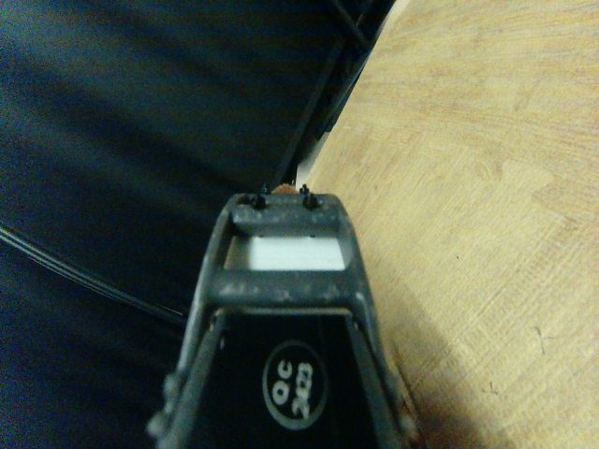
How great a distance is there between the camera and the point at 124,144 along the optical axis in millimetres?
617

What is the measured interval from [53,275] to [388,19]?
1.026 metres

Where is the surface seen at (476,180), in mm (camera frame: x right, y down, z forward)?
(180, -27, 239)

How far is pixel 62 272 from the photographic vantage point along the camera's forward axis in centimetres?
63.5

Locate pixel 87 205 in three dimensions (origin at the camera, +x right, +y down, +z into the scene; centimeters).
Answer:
(-42.7, -1.1, 61.7)

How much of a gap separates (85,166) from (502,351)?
0.736 metres

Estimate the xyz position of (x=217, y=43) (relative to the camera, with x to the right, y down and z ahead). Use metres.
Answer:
(-0.138, -0.390, 0.628)

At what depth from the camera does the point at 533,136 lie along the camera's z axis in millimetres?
208

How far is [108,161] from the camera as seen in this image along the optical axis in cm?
61.3

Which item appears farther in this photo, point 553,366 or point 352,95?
point 352,95

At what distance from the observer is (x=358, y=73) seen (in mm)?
688

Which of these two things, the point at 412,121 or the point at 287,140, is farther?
the point at 287,140

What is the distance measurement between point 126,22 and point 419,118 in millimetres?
618

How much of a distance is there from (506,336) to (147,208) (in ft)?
2.211

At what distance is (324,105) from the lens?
0.736 m

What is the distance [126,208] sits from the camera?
643 millimetres

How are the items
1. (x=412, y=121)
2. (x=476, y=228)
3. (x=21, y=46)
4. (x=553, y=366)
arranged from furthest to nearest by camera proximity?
(x=21, y=46)
(x=412, y=121)
(x=476, y=228)
(x=553, y=366)

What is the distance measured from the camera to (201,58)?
62.5 centimetres

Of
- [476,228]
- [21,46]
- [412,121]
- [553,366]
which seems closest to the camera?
[553,366]

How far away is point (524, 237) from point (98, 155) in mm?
721

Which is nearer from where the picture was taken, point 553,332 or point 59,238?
point 553,332

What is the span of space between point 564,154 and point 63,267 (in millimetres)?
847

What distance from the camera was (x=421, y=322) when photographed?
0.749 ft
